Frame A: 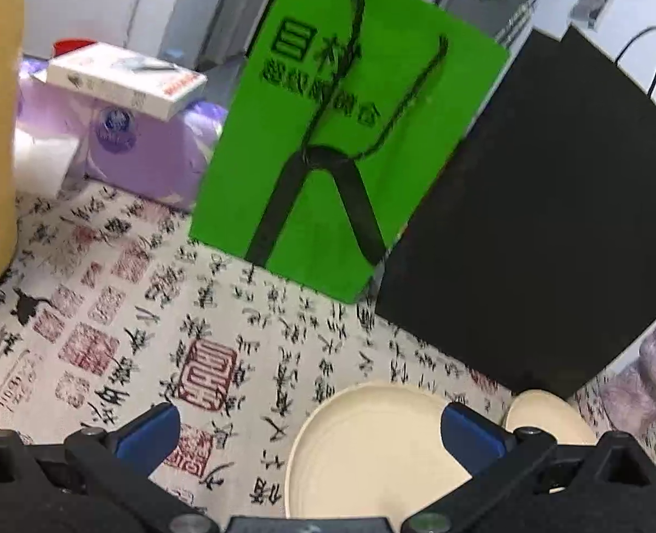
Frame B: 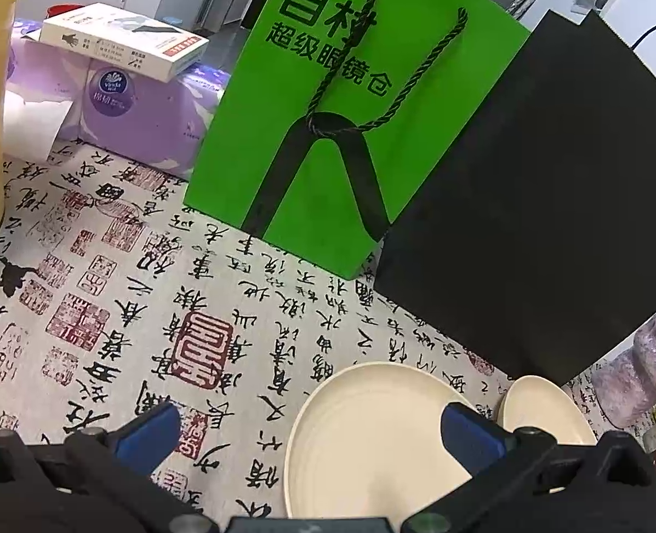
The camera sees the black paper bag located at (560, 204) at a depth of 318 millimeters.
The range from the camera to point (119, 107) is 325 millimeters.
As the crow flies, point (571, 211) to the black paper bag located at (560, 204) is 13 millimeters.
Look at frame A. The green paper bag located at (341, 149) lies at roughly 327 millimeters from the camera.
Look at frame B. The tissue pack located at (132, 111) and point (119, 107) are 14 millimeters apart.
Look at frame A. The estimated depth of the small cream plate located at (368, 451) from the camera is 290 millimeters.
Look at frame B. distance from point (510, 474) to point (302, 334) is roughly 260 millimeters
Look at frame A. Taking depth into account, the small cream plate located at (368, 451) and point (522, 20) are 3111 millimeters apart.
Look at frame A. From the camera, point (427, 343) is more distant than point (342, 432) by 131 millimeters.
